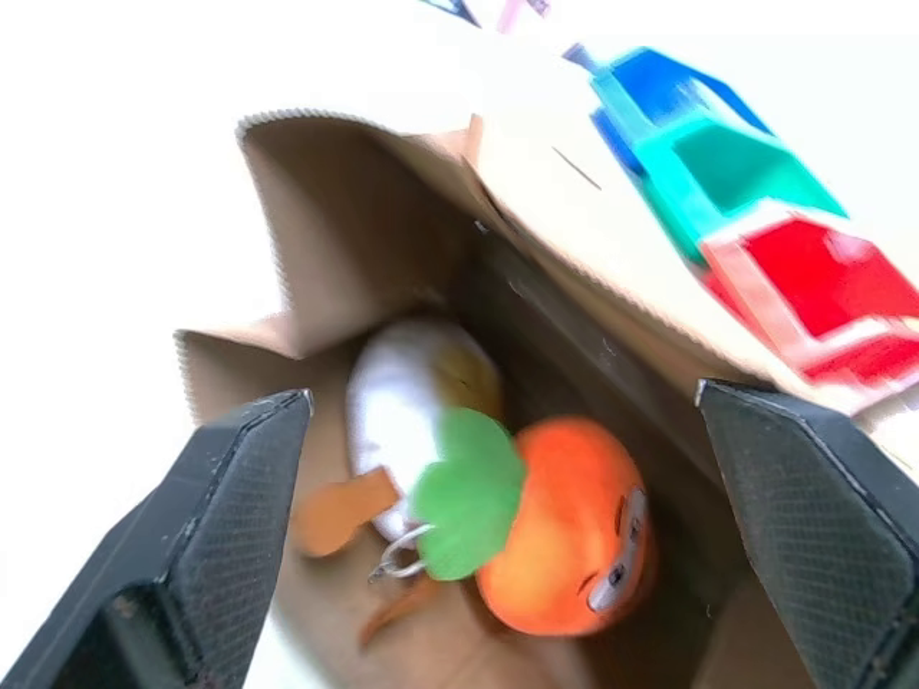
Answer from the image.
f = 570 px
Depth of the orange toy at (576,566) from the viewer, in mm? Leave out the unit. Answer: 162
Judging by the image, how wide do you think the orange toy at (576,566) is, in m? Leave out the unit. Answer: 0.046
